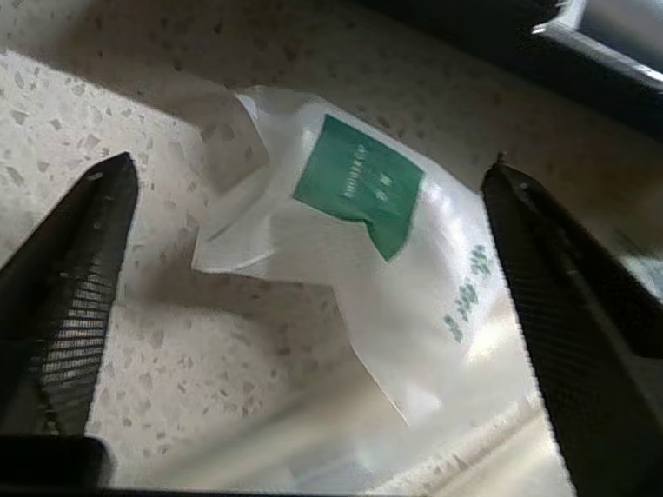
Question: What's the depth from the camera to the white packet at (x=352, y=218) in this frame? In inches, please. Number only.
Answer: 4.7

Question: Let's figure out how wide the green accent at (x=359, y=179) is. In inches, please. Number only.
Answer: 1.1

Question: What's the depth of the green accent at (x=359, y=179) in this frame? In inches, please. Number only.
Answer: 4.8

